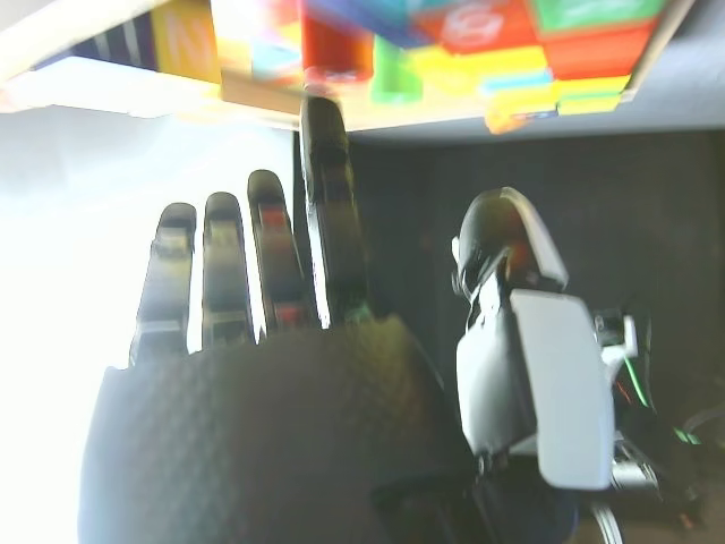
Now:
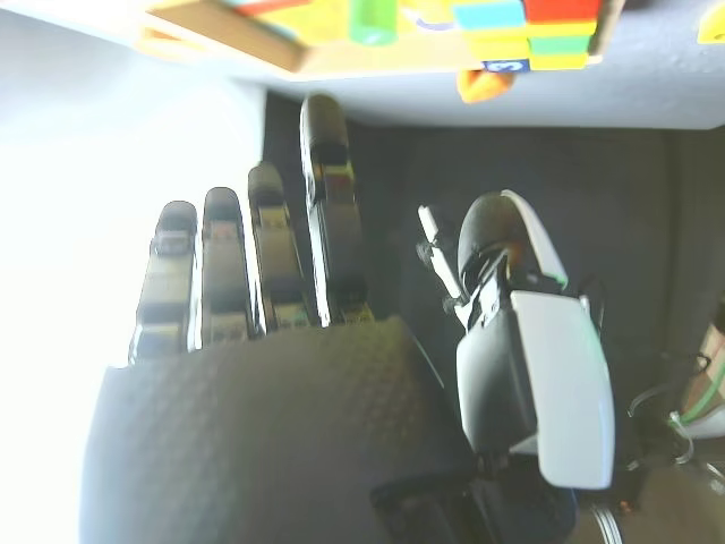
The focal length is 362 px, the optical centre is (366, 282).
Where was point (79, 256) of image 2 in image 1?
[129, 306]
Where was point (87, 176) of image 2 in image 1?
[134, 230]
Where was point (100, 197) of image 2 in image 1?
[145, 249]
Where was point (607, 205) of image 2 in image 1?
[650, 213]
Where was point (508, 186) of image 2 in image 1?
[541, 200]
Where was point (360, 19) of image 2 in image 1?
[383, 89]
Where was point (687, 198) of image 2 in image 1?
out of view
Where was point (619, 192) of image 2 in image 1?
[661, 199]
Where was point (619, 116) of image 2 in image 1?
[656, 124]
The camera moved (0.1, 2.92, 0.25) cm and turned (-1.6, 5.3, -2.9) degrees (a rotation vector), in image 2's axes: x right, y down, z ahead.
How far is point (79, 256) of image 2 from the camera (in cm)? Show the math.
Same point in image 1: (129, 306)
Lens distortion: too large to triangulate
Depth ≈ 37.9 cm
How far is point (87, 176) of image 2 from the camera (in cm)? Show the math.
Same point in image 1: (134, 230)
Lens distortion: too large to triangulate
Depth ≈ 37.1 cm
